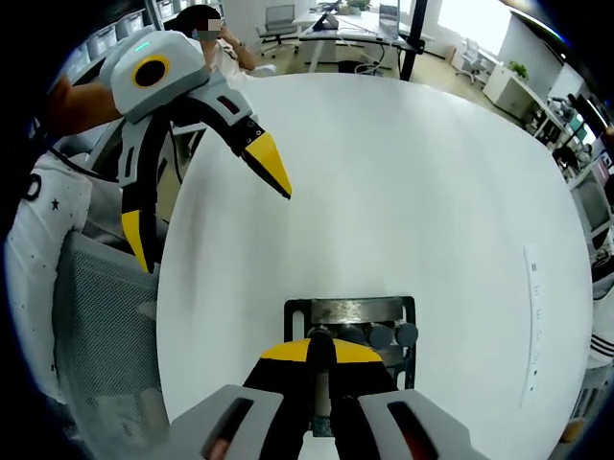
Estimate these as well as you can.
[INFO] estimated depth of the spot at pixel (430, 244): 22.2 centimeters
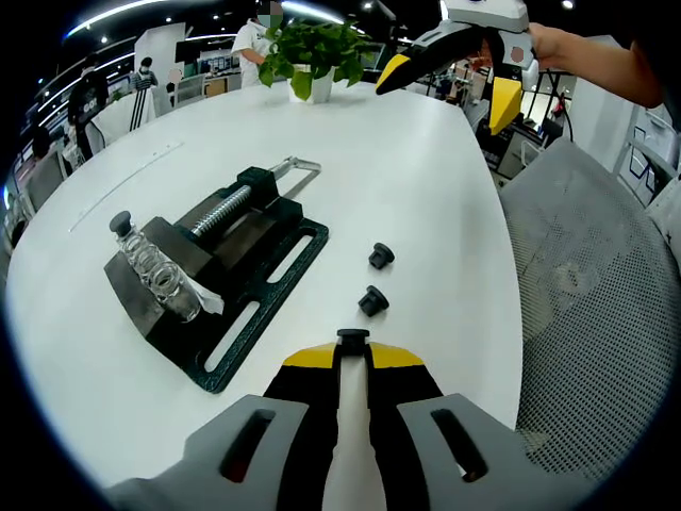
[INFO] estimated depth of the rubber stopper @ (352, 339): 12.1 centimeters
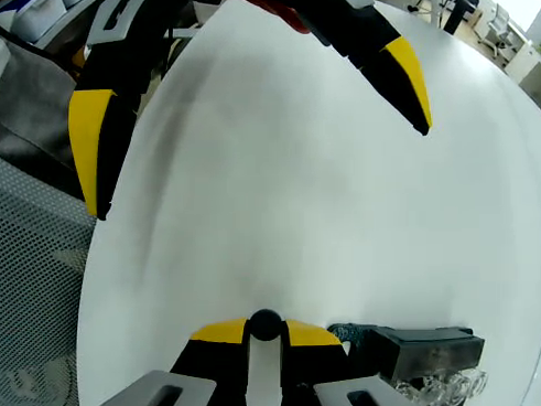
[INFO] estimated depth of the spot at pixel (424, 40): 24.3 centimeters
